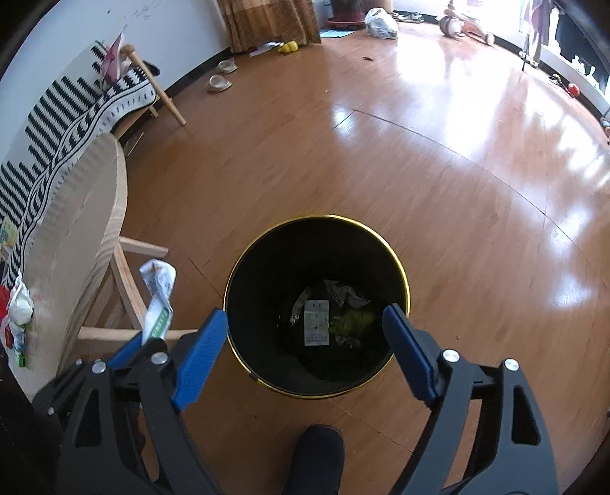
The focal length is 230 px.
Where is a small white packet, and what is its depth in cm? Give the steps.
Location: (317, 324)
Opposite edges: (315, 300), (316, 346)
Size in pixels = sqrt((316 - 315)^2 + (346 - 300)^2) = 46 px
Actual size: about 9.8 cm
Depth = focal length * actual size / size in pixels = 230 * 9.8 / 46 = 49.0 cm
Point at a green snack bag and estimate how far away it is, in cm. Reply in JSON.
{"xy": [353, 322], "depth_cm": 44.8}
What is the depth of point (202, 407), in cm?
47.7
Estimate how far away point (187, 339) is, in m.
0.084
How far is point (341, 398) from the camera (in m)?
0.431
